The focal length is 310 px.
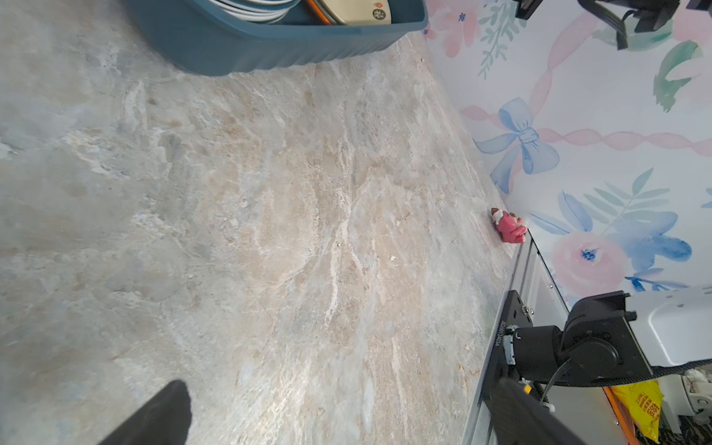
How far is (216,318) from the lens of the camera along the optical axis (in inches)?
7.58

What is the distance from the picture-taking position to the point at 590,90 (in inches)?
20.81

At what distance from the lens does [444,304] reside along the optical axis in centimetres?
37.6

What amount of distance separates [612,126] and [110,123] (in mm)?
679

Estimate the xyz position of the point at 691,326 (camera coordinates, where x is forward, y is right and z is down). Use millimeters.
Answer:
(306, 311, 90)

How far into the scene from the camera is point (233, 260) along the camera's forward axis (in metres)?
0.209

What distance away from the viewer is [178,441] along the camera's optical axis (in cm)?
8.4

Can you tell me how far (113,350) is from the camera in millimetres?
154

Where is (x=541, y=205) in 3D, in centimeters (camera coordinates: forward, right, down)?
(64.4, 37.0, -3.2)

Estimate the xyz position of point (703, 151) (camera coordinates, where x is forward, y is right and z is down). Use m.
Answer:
(0.493, 0.527, -0.103)

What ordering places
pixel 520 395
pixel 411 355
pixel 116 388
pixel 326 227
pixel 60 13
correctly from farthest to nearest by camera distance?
pixel 411 355, pixel 326 227, pixel 60 13, pixel 116 388, pixel 520 395

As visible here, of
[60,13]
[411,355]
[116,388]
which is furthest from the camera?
[411,355]

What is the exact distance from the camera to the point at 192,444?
0.168 meters

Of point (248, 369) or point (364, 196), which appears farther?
point (364, 196)

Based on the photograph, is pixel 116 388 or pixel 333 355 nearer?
pixel 116 388

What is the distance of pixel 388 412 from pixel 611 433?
2.269 ft

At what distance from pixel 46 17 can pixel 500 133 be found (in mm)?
648

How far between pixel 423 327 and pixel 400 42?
0.395m

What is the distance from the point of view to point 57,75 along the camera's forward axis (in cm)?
16.5

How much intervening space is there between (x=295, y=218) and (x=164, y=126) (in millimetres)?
108

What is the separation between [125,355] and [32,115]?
12.4 cm

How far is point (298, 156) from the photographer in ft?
0.904

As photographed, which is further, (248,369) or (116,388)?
(248,369)
